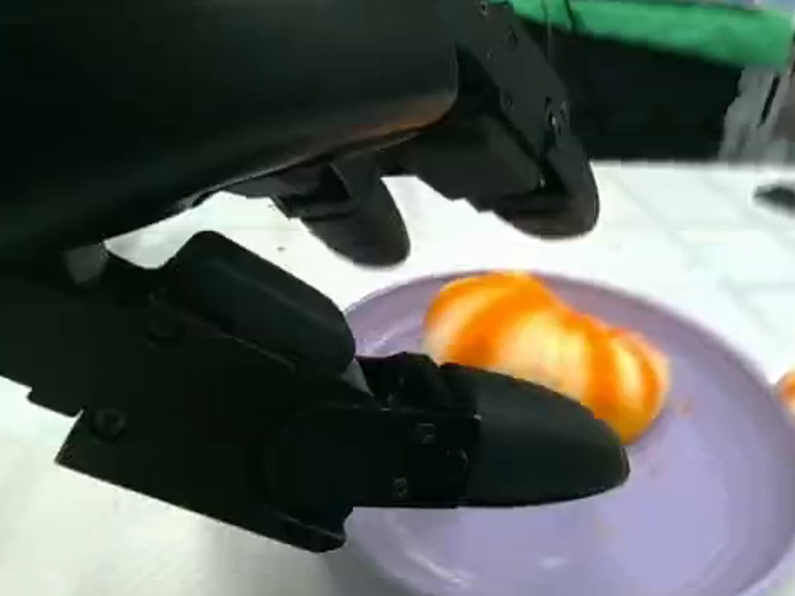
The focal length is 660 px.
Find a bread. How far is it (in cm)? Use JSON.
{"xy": [499, 322], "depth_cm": 26.5}
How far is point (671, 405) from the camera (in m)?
0.299
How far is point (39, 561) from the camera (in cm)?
20.7
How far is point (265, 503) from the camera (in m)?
0.094
